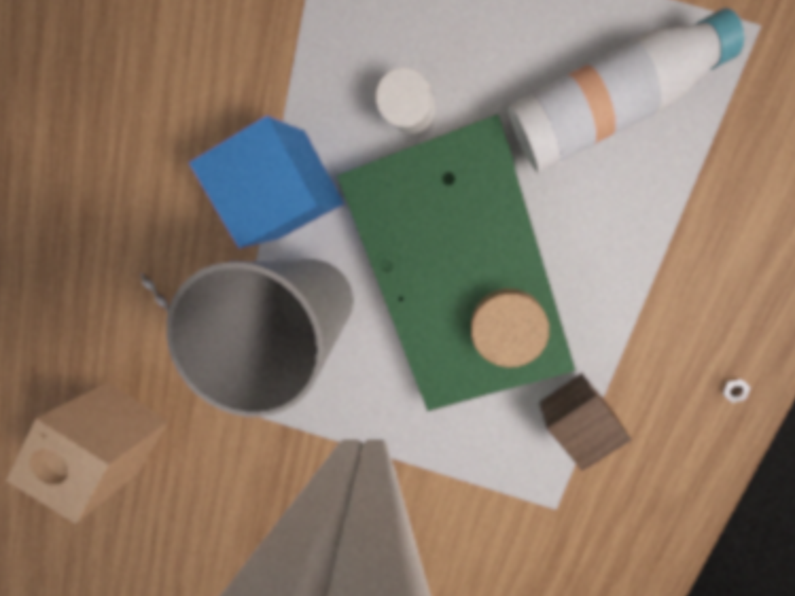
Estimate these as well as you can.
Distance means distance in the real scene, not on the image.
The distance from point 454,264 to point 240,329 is 0.157 meters.
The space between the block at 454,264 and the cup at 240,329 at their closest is 0.025 meters.
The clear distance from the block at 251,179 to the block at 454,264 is 0.008 meters.
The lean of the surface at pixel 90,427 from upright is 0 degrees.
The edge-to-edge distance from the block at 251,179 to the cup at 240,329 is 0.014 meters.
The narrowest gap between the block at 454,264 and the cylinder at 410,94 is 0.011 meters.
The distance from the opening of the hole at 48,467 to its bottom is 0.011 meters.
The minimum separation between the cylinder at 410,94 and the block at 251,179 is 0.059 meters.
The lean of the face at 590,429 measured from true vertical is 90 degrees.
